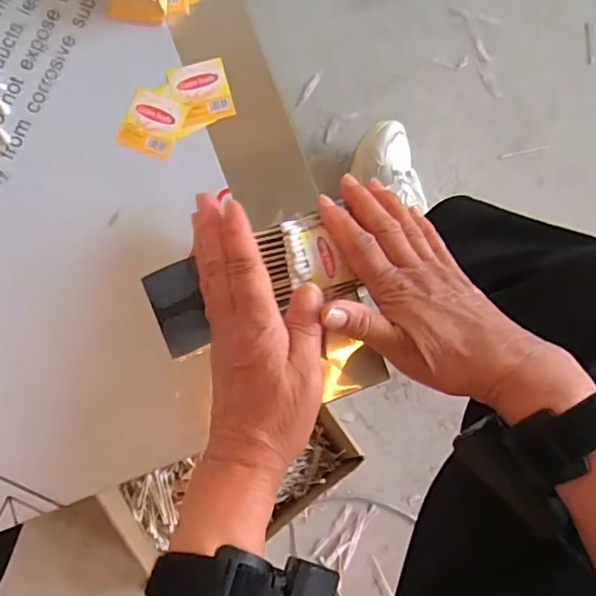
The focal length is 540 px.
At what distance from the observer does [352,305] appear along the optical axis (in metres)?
0.314

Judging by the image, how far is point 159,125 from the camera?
0.376 m

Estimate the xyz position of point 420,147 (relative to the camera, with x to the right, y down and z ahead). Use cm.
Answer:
(19.5, -23.9, 85.9)

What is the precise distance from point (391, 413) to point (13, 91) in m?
0.619

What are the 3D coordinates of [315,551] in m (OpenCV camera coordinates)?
(0.025, 0.368, 0.787)

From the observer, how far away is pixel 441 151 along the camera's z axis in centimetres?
84.4

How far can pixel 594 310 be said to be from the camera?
0.406m

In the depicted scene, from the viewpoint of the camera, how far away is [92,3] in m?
0.384

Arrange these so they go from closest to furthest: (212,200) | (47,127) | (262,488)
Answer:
(262,488) < (212,200) < (47,127)

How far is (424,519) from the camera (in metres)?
0.409

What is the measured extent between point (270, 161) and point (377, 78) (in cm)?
64.3

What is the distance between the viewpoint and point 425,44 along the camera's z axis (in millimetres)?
896

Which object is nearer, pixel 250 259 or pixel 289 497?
pixel 250 259

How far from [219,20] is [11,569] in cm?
73.4

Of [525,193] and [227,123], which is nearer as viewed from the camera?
[227,123]

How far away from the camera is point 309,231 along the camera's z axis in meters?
0.359

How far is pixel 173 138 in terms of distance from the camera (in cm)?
37.6

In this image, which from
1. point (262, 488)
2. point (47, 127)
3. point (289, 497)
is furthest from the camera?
point (289, 497)

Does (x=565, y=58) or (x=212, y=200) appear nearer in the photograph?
(x=212, y=200)

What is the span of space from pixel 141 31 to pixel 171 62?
0.101 feet

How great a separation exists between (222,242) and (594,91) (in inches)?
33.09

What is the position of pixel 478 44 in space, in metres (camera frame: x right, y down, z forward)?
(0.296, -0.417, 0.888)

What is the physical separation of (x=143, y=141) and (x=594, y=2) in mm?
854
